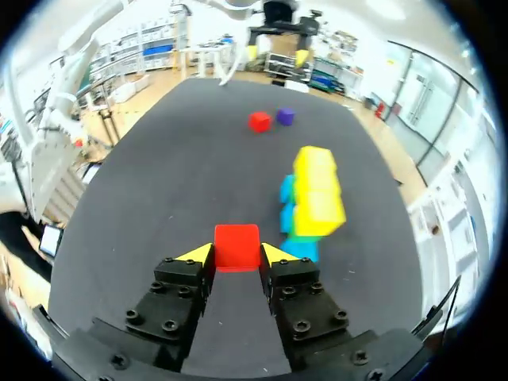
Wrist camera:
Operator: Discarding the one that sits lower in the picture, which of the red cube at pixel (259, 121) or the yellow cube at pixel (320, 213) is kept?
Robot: The red cube.
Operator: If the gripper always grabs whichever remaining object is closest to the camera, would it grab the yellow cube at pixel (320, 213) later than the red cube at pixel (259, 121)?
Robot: No.
